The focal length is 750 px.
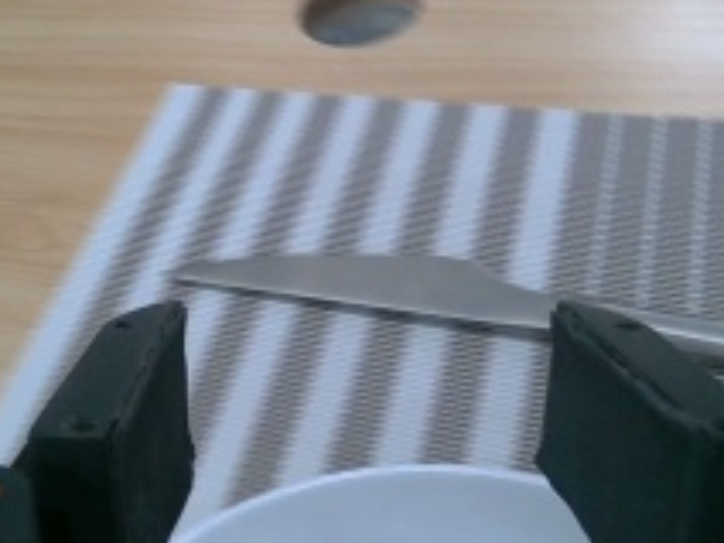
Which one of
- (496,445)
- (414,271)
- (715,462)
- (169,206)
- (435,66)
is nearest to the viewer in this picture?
(715,462)

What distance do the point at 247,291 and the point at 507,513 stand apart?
10.5cm

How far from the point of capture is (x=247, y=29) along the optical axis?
305 mm

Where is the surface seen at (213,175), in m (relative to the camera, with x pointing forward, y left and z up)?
(0.259, 0.052, 0.033)

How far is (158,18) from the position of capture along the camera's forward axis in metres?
0.320

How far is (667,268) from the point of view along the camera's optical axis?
211 millimetres

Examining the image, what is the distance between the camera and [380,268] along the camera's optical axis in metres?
0.224

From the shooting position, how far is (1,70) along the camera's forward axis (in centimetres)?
31.8

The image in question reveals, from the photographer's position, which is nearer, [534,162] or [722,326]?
[722,326]

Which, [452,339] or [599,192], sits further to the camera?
[599,192]

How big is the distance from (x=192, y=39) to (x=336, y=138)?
0.300 ft

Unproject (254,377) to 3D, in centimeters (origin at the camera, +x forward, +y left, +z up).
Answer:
(21.0, 3.1, -3.0)

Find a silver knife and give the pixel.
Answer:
(537,309)

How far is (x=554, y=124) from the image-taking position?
0.815ft

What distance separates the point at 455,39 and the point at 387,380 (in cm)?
14.1

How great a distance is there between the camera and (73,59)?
0.313 m

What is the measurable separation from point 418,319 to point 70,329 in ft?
0.359

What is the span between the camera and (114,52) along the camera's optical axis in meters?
0.311
